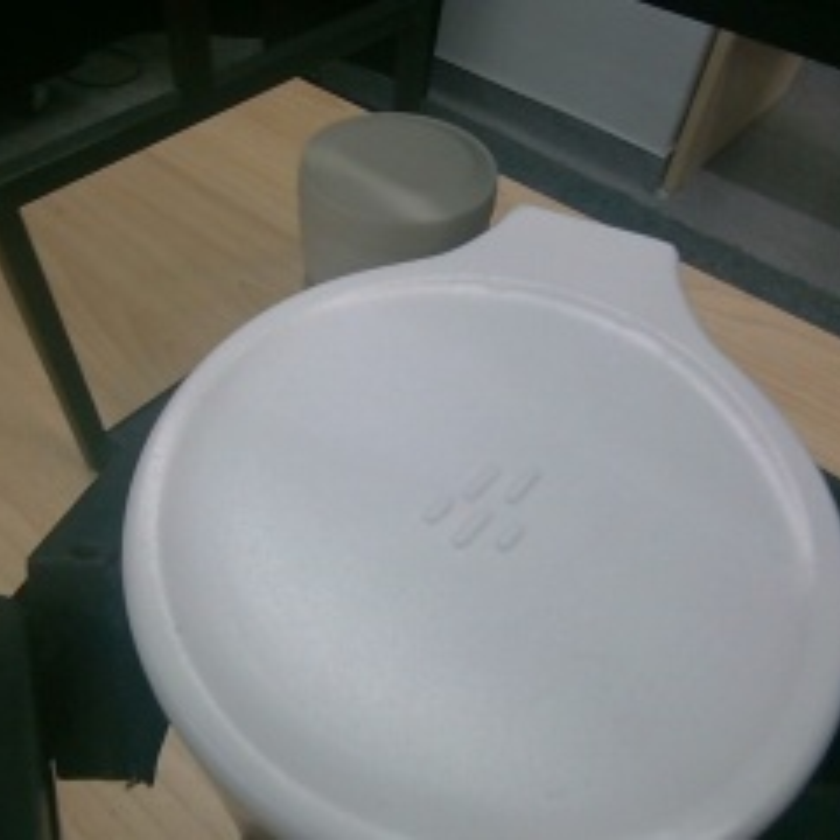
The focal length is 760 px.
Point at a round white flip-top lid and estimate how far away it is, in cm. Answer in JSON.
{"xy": [491, 572], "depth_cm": 7.1}
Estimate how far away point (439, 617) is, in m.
0.069
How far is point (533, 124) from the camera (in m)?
1.835
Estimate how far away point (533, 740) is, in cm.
6.3
